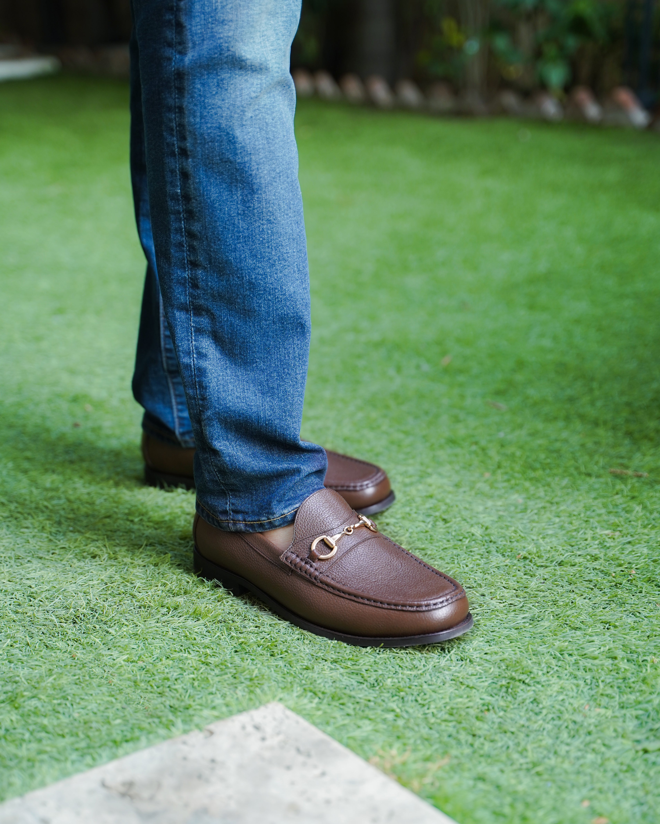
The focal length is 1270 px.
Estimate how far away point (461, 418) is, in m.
1.73
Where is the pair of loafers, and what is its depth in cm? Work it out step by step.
Location: (327, 559)
Opposite edges: (147, 478), (471, 624)
Apparent size = √((471 - 147)² + (624 - 478)²) = 355 px
Real size ≈ 34.6 cm
Depth = focal length · real size / apparent size = 1270 · 34.6 / 355 = 123.8 cm
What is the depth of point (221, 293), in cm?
118.1
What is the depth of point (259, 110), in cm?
115.4
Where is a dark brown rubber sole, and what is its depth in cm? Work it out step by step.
Location: (314, 628)
Opposite edges: (195, 571), (458, 635)
Apparent size = √((458 - 195)² + (635 - 571)²) = 271 px
Real size ≈ 26.5 cm
Depth = focal length · real size / apparent size = 1270 · 26.5 / 271 = 124.2 cm
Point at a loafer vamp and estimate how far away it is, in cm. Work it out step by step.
Location: (383, 573)
Opposite edges: (285, 554), (462, 594)
Apparent size = √((462 - 285)² + (594 - 554)²) = 181 px
Real size ≈ 17.4 cm
Depth = focal length · real size / apparent size = 1270 · 17.4 / 181 = 122.1 cm
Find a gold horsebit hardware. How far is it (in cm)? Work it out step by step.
Location: (337, 538)
Opposite edges: (309, 555), (372, 521)
Apparent size = √((372 - 309)² + (555 - 521)²) = 72 px
Real size ≈ 7.0 cm
Depth = focal length · real size / apparent size = 1270 · 7.0 / 72 = 123.5 cm
